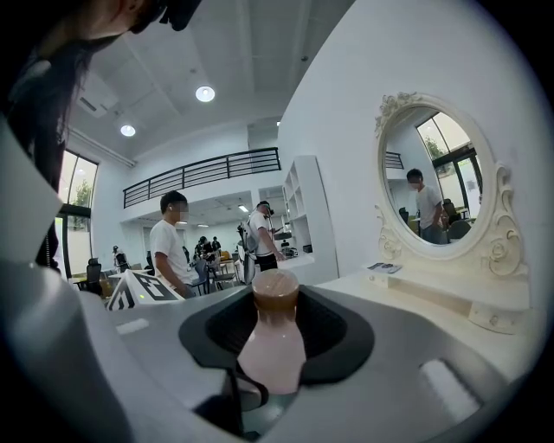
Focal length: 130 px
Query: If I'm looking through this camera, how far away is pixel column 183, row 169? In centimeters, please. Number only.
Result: 358.3
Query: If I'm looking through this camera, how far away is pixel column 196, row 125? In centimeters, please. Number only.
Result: 345.0
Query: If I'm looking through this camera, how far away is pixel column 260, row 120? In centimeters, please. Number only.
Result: 381.3
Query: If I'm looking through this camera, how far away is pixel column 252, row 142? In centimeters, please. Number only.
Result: 393.7
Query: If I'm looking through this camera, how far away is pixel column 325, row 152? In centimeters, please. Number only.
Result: 112.9
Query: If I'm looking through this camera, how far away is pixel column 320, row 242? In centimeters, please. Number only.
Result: 127.0
